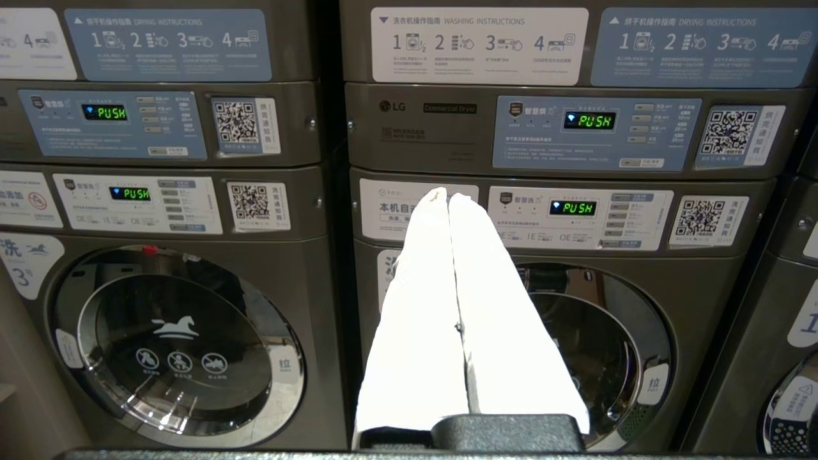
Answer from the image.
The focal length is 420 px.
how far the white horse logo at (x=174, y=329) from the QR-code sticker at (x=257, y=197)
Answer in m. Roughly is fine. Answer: 0.38 meters
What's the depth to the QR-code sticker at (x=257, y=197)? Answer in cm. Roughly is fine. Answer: 70 centimeters
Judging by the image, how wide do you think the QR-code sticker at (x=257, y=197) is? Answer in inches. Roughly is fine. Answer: 4 inches
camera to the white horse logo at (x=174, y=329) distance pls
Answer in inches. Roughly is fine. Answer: 34 inches
